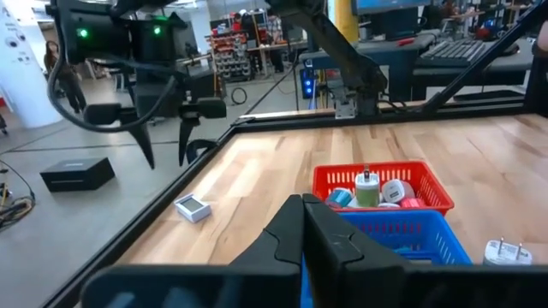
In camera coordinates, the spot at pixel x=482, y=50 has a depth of 92.1 centimetres.
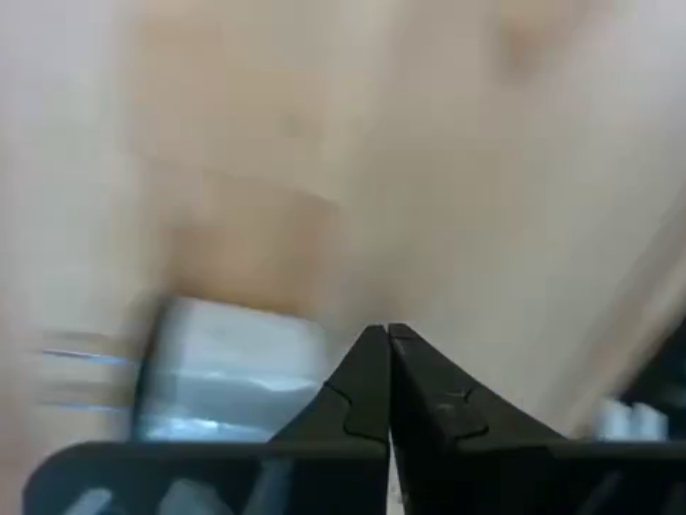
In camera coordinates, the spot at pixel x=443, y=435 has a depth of 6.1 centimetres.
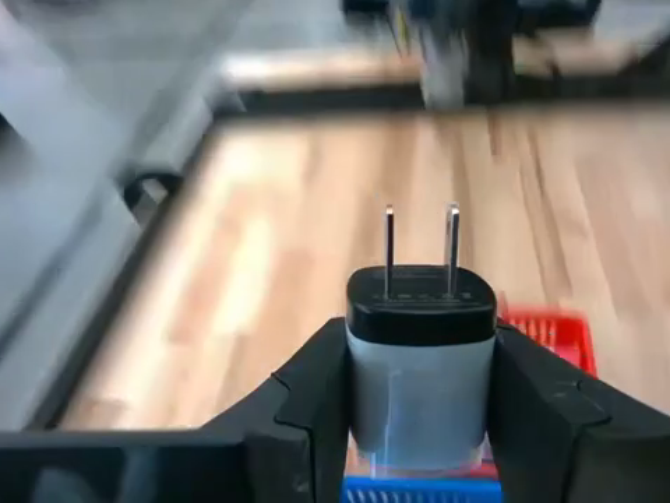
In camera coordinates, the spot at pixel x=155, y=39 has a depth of 314.6 centimetres.
